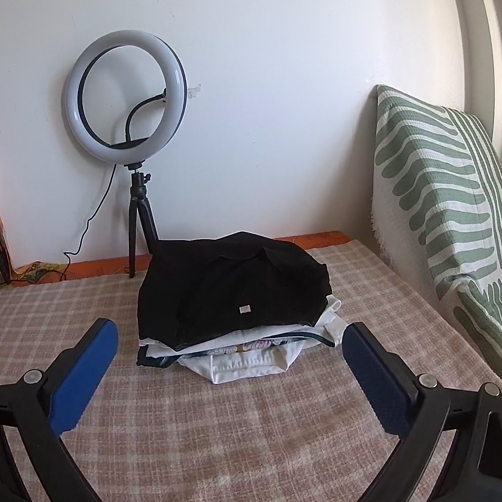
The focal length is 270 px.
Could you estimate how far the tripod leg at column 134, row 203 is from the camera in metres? 0.516 m.
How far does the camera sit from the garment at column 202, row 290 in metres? 0.371 m.
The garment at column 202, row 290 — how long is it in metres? 0.265 m.
